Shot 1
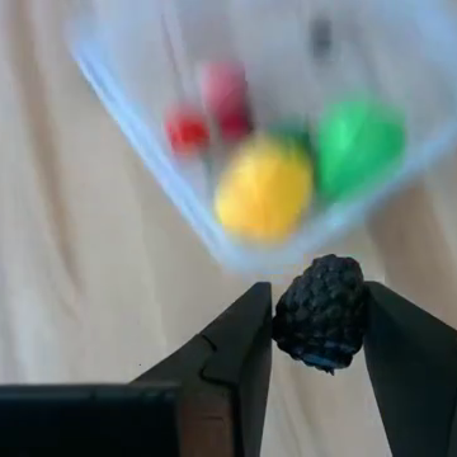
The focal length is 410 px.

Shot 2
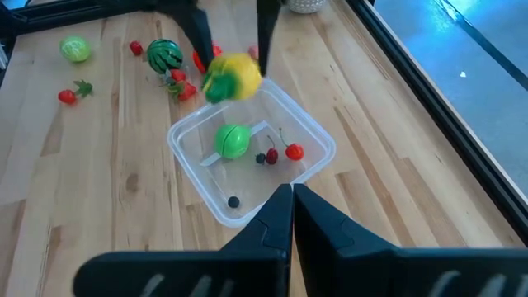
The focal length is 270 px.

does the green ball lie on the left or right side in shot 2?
left
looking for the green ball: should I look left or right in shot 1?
right
